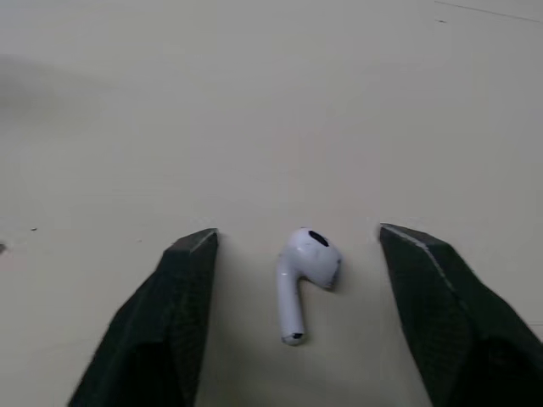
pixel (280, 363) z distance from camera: 85 mm.
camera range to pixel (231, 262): 98 mm.
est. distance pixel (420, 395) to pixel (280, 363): 35 mm.
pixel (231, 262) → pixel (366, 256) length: 41 mm.
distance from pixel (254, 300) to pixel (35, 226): 77 mm.
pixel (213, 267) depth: 95 mm.
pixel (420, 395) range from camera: 79 mm.
